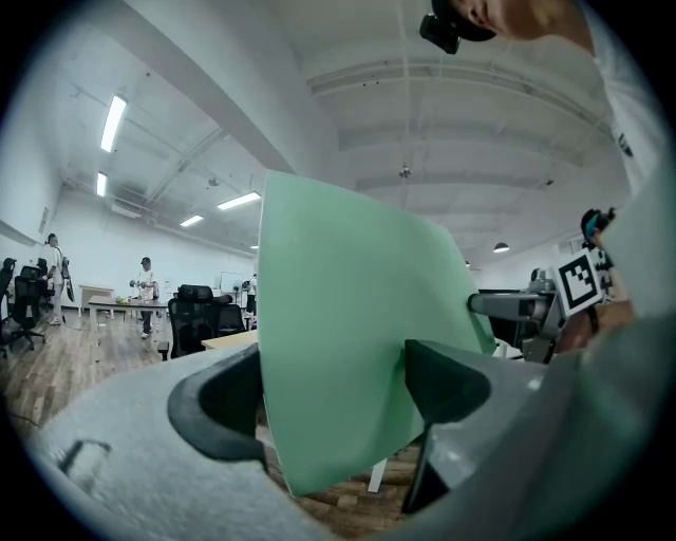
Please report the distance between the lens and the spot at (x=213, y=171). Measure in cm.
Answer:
Approx. 270 centimeters
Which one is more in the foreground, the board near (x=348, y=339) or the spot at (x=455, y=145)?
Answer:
The board near (x=348, y=339)
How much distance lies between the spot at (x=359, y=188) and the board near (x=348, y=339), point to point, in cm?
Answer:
Approx. 422 centimeters
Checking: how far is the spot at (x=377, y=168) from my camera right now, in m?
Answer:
Approx. 3.08 meters
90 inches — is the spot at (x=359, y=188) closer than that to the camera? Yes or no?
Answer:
No
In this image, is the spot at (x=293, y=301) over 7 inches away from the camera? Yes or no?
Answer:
No
